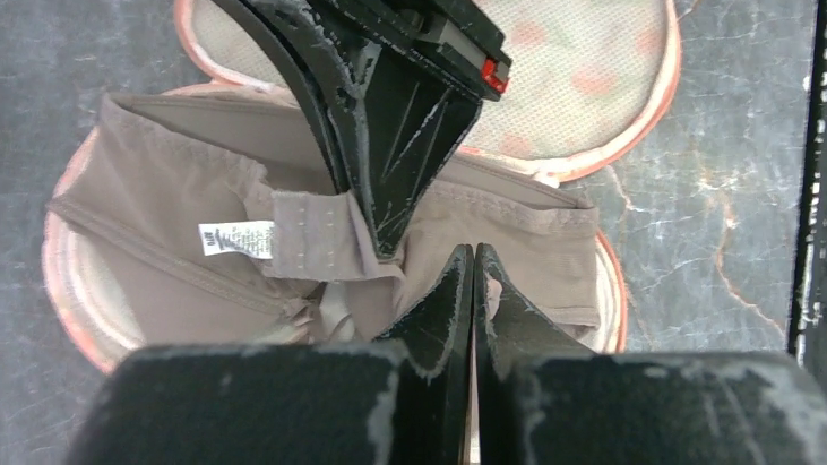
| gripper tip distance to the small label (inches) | 4 |
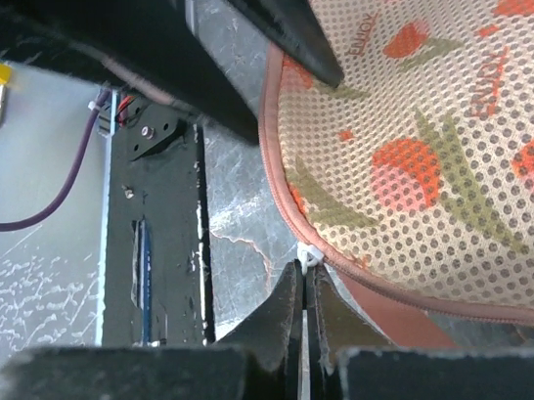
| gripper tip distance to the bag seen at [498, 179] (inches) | 3 |
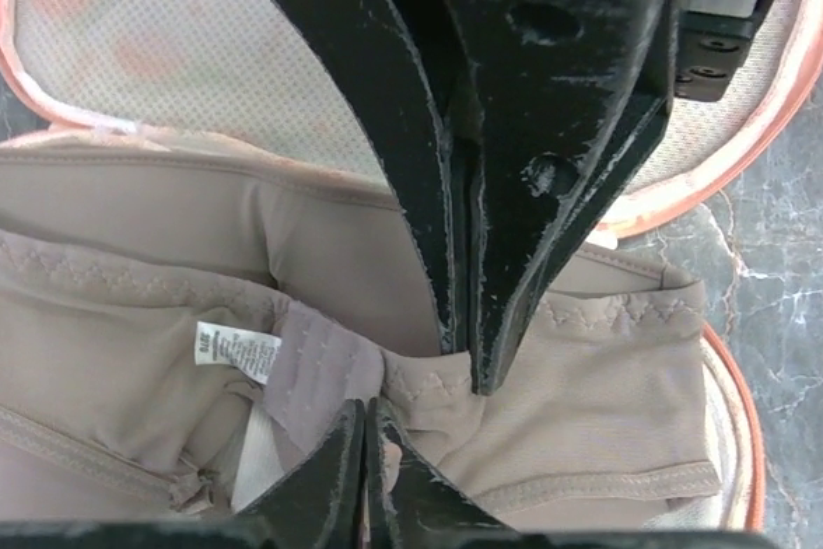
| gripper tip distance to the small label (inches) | 2 |
